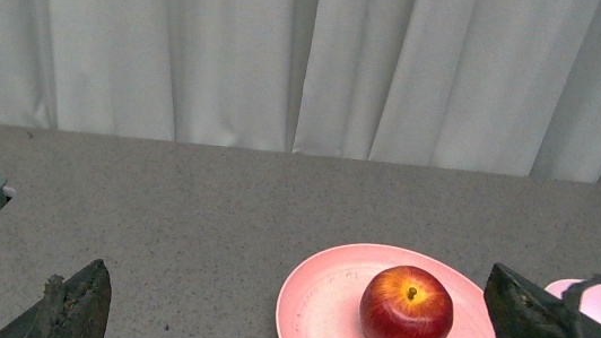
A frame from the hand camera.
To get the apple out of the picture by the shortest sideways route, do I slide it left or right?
Right
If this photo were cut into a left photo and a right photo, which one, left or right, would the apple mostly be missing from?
Left
